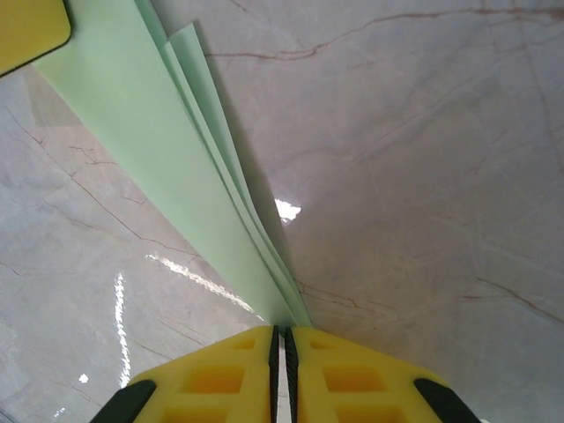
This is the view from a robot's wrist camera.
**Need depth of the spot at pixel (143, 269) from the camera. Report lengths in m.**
0.111

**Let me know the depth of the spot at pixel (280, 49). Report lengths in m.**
0.066

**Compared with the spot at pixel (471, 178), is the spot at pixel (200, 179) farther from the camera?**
Yep

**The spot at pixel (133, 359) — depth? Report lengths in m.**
0.137

